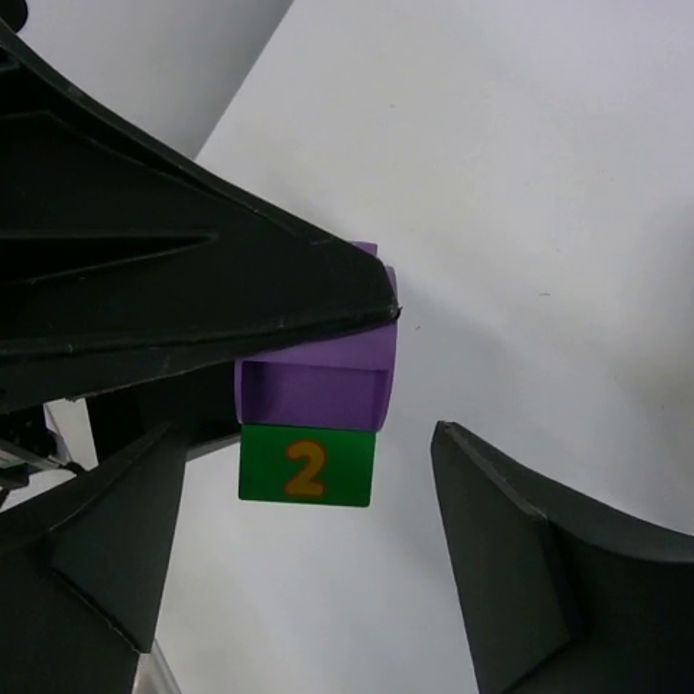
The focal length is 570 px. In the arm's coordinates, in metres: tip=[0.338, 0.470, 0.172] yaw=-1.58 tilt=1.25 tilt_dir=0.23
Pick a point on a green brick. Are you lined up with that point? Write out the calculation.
Green brick: at (289, 463)
Spot straight below the gripper: (307, 436)
Error right in the image ≈ 0.007 m, ignoring height (the point only appears left of the landing spot because of the viewpoint)
Error up in the image ≈ -0.010 m
Image right, in the arm's axes = (cos(yaw), sin(yaw)) = (cos(-1.58), sin(-1.58)) = (-0.009, -1.000)
Image up, in the arm's axes = (-sin(yaw), cos(yaw)) = (1.000, -0.009)
Move = error right × image right + error up × image up = 0.007 × (-0.009, -1.000) + (-0.010) × (1.000, -0.009) = (-0.010, -0.007) m
Goal = tip + move = (0.338, 0.470) + (-0.010, -0.007) = (0.328, 0.463) m
Distance to move = √((-0.010)² + (-0.007)²) = 0.012 m
Lined up (within 0.02 m)? 0.012 < 0.02, so yes
